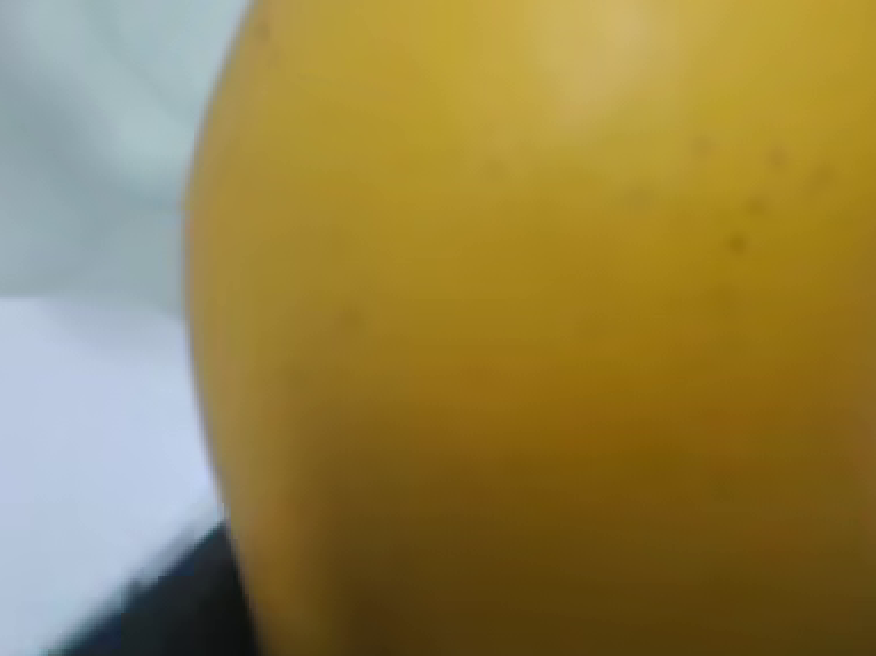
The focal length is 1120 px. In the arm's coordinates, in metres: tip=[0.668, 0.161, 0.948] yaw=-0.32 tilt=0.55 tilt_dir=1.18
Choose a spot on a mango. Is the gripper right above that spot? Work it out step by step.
Mango: at (598, 323)
Where the gripper would land: (582, 575)
Offset right in the image ≈ -0.002 m
Offset up in the image ≈ 0.020 m
Image right, in the arm's axes = (cos(yaw), sin(yaw)) = (cos(-0.32), sin(-0.32)) = (0.949, -0.315)
Image up, in the arm's axes = (-sin(yaw), cos(yaw)) = (0.315, 0.949)
Move = offset right · image right + offset up · image up = -0.002 · (0.949, -0.315) + 0.020 · (0.315, 0.949) = (0.004, 0.020) m
Goal = tip + move = (0.668, 0.161) + (0.004, 0.020) = (0.672, 0.181) m
Distance to move = √(0.004² + 0.020²) = 0.02040 m
Lined up (within 0.02 m)? 0.02040 ≥ 0.02, so no
